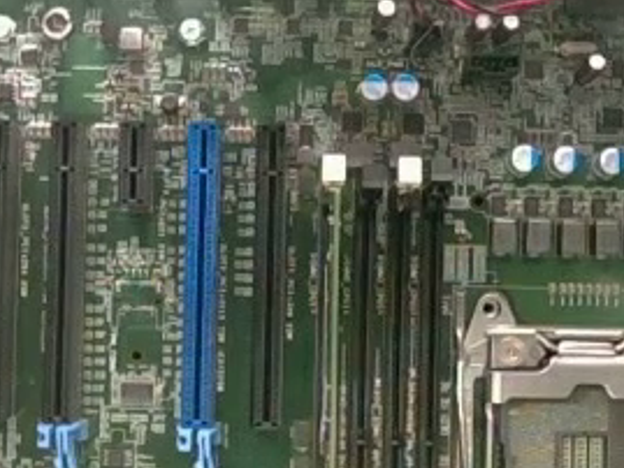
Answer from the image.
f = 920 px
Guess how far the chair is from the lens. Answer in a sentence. I can't find the chair in this picture.
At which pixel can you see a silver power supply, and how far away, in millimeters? I don't see a silver power supply.
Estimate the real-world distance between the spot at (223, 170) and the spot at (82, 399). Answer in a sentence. The actual distance between the spot at (223, 170) and the spot at (82, 399) is close to 83 mm.
